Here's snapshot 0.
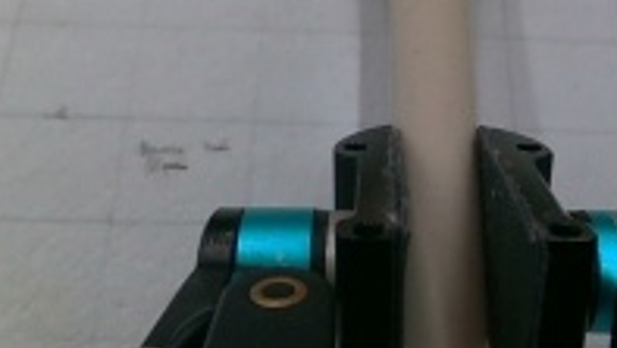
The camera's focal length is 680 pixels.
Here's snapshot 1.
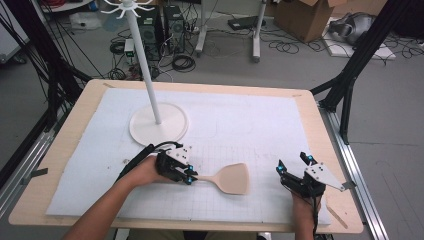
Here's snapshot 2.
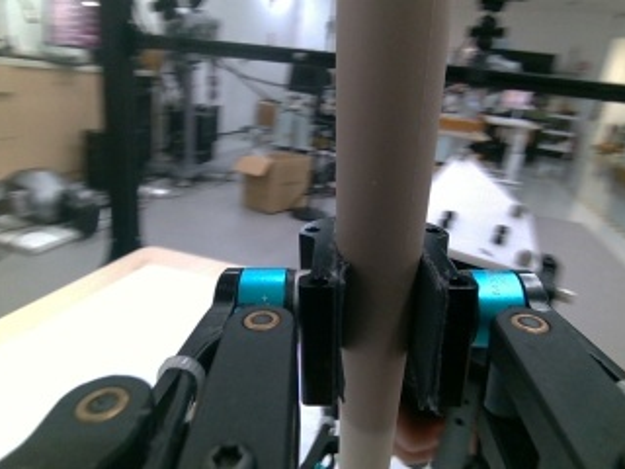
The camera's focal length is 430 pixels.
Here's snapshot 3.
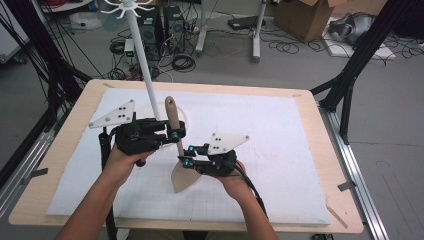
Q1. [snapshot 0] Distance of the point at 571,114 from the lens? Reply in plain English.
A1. The camera sees the point at 571,114 at a depth of 12.5 centimetres.

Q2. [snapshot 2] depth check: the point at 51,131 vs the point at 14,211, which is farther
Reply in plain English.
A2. Between the point at 51,131 and the point at 14,211, the greater distance from the camera belongs to the point at 51,131.

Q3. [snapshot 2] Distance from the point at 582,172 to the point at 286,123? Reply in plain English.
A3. Going straight from the point at 286,123 to the point at 582,172 covers 326.7 centimetres.

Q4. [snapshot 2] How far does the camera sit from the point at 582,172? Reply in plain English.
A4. Looking through the camera, the point at 582,172 is about 449.4 centimetres away.

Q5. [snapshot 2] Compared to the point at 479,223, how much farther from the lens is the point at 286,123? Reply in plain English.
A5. The depth offset of the point at 286,123 relative to the point at 479,223 is 370.2 centimetres.

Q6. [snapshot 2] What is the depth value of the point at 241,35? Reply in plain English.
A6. The point at 241,35 is at a depth of 435.0 centimetres.

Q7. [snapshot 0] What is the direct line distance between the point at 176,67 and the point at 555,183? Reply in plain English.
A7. The distance from the point at 176,67 to the point at 555,183 is 7.4 centimetres.

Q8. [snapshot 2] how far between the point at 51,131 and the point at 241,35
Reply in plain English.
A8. The point at 51,131 and the point at 241,35 are 221.5 centimetres apart.

